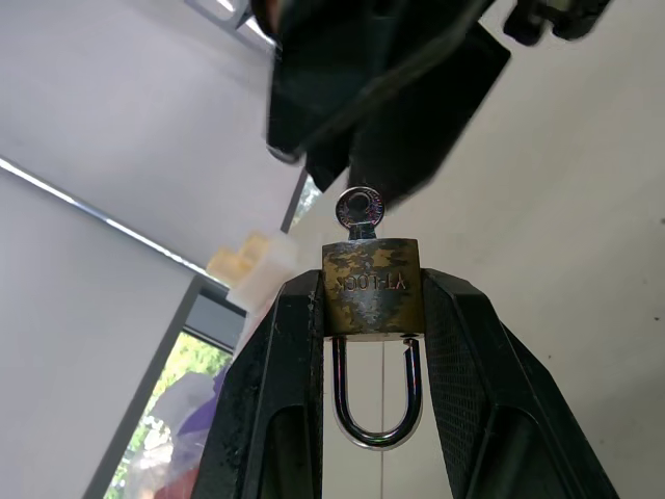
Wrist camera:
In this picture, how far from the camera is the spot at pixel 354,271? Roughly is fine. 9 centimeters.
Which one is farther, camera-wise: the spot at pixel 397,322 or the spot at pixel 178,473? The spot at pixel 178,473.
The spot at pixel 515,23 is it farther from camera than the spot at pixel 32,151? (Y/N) N.
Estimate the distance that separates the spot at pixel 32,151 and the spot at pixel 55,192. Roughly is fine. 10 centimeters.
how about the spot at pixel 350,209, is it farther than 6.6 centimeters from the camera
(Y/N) Y.
